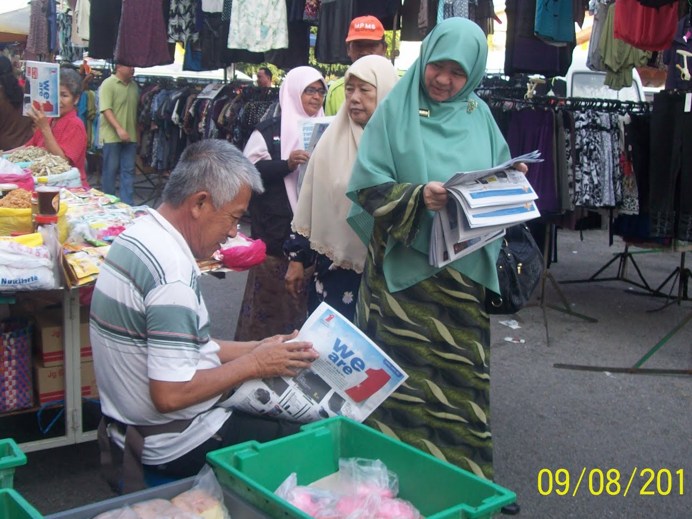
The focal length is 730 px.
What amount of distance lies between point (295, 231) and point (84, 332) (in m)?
1.05

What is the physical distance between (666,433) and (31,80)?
4445 mm

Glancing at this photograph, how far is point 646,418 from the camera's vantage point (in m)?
4.26

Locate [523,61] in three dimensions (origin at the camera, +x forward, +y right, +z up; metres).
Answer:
(6.05, 1.48, 1.65)

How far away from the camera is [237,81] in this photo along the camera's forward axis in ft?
30.7

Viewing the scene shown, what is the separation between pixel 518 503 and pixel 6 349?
7.53 ft

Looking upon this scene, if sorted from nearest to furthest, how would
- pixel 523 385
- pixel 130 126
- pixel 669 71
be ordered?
pixel 523 385 < pixel 669 71 < pixel 130 126

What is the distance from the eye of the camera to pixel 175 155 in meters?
9.87

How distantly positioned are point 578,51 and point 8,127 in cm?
906

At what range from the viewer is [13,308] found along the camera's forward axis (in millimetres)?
3487

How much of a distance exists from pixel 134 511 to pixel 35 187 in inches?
125

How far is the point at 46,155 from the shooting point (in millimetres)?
5000

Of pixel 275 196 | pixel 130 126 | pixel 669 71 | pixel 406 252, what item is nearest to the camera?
pixel 406 252

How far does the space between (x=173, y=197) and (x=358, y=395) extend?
76cm

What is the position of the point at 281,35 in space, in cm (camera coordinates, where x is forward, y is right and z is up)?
(651, -58, 202)

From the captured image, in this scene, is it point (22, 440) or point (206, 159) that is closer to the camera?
point (206, 159)

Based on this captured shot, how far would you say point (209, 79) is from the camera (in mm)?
12149

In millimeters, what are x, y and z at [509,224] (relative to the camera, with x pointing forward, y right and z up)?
(2409, 541, 116)

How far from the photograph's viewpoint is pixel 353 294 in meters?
3.23

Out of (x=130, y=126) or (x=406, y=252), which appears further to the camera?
(x=130, y=126)

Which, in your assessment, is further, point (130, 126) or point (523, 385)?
point (130, 126)

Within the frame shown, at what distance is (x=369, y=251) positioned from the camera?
2792 mm

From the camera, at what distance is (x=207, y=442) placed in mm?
2016
